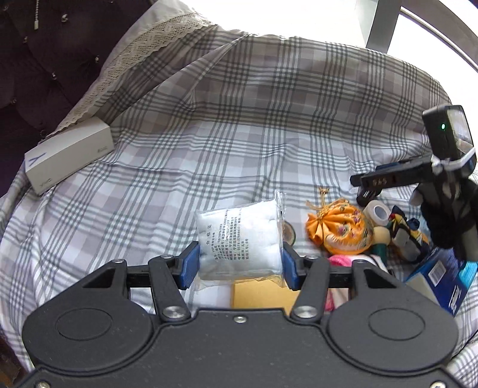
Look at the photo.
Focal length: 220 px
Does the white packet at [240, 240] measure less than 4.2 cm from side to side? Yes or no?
no

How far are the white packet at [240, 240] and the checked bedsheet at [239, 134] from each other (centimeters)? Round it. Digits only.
32

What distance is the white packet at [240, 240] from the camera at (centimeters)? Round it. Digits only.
13

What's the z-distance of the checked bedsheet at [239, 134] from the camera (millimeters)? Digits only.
421

